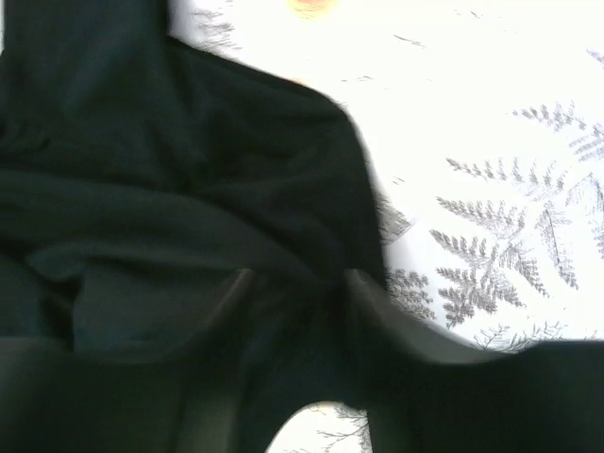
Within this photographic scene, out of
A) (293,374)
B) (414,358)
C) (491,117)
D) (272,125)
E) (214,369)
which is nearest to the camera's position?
(414,358)

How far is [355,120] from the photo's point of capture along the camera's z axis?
0.622ft

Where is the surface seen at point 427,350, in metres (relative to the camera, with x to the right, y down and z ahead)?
(0.024, 0.023, 0.072)

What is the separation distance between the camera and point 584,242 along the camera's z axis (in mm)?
176

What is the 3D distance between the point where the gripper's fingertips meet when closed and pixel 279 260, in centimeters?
5.3

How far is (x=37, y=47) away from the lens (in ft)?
0.704

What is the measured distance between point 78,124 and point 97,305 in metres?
0.108

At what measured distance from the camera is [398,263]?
19.9 cm

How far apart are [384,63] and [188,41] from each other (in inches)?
4.24

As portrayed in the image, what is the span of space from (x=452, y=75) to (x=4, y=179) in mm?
264

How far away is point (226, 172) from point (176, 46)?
0.241ft

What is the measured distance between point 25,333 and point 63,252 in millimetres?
59

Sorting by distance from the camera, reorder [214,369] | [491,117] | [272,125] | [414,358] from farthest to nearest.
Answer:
[272,125] > [491,117] > [214,369] > [414,358]

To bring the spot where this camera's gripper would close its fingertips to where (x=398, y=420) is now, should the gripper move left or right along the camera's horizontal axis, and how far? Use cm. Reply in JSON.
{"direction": "right", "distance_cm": 2.1}

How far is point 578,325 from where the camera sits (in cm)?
18.3

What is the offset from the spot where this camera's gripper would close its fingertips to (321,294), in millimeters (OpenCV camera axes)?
(12, 17, 58)

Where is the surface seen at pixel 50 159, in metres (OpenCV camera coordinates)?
(-0.155, -0.044, 0.226)

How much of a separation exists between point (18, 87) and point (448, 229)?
0.263 m

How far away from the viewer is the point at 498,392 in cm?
4.4

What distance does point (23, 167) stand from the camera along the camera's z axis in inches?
8.94

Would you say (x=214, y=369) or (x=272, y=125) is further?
(x=272, y=125)

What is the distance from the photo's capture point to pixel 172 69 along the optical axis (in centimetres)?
20.2

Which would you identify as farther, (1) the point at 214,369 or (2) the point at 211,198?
(2) the point at 211,198

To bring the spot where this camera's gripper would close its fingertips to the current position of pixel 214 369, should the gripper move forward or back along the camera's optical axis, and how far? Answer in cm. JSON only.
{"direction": "back", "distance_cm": 5.4}

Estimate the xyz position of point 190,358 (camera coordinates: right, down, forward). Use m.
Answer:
(-0.023, 0.026, 0.075)

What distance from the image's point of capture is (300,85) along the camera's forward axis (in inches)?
7.55

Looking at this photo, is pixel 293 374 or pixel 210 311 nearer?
pixel 210 311
